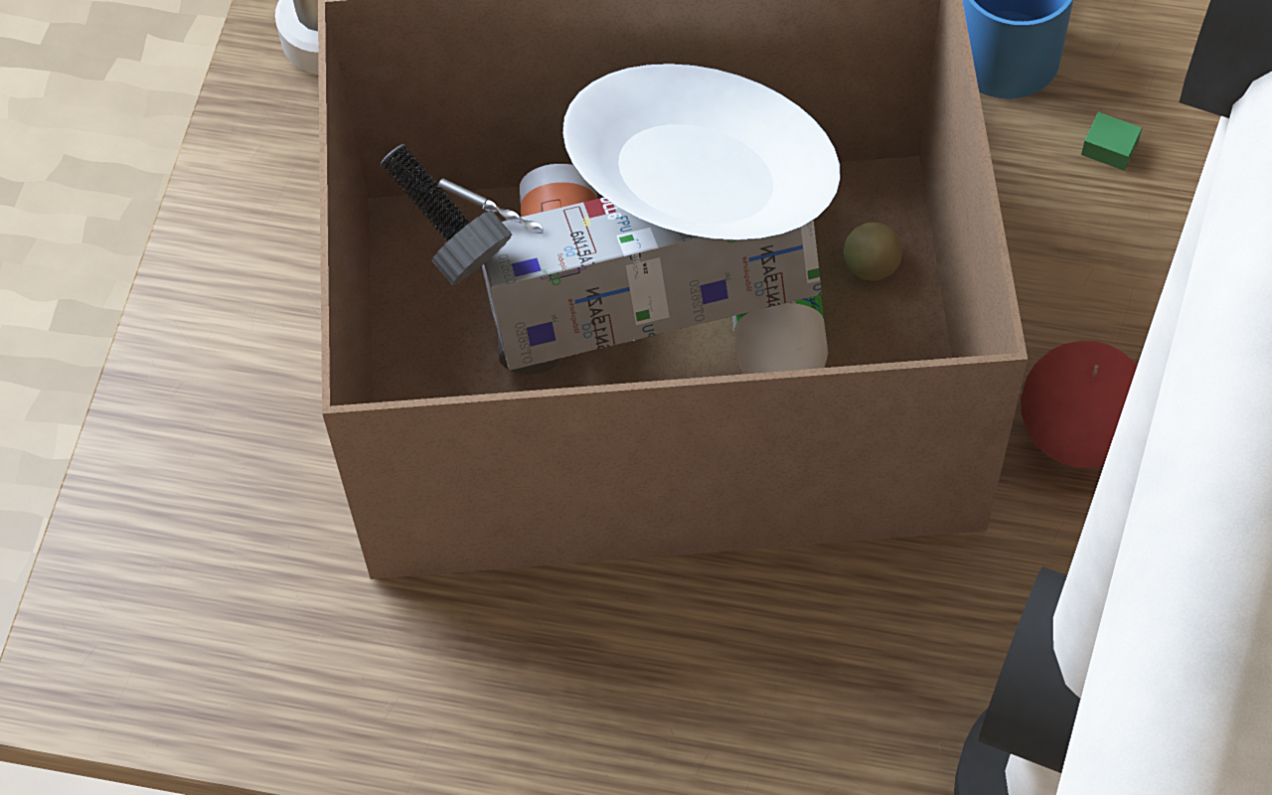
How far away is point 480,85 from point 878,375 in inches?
15.00

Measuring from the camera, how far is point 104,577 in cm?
152.0

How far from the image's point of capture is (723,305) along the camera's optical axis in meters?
1.476

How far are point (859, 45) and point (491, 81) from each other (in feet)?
0.800

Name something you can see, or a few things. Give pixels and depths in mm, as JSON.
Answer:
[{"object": "ball", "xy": [873, 251], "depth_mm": 1582}, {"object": "box", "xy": [631, 279], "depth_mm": 1449}]

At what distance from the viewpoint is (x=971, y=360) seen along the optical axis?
1330mm

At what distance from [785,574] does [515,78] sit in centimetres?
37.2

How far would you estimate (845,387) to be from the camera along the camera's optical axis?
4.401 feet

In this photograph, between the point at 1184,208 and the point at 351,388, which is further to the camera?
the point at 1184,208

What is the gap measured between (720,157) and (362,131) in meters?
0.266

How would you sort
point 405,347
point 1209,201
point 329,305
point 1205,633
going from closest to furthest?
1. point 1205,633
2. point 1209,201
3. point 329,305
4. point 405,347

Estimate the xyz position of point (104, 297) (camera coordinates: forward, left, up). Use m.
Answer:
(2.420, 0.548, 0.103)

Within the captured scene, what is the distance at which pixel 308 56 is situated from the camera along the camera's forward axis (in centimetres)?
169.4

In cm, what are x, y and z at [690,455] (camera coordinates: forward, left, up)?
(140.0, -3.2, -3.5)

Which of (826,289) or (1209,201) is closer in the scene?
(1209,201)

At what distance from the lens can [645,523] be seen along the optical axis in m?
1.474

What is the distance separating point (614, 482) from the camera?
1.423m

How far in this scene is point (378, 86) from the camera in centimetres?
154.8
